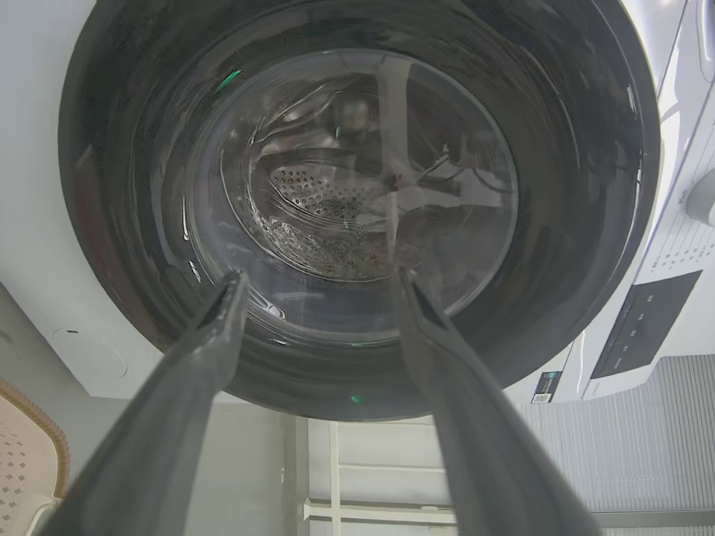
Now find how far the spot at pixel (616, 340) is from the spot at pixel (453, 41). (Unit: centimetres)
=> 42.1 centimetres
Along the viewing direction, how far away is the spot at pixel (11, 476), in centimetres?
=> 37.7 centimetres
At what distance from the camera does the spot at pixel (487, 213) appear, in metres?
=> 0.347 metres
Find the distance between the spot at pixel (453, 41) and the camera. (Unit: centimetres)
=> 25.1 centimetres
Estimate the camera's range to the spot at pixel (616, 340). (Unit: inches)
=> 18.7 inches
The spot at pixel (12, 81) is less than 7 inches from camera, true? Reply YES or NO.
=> NO
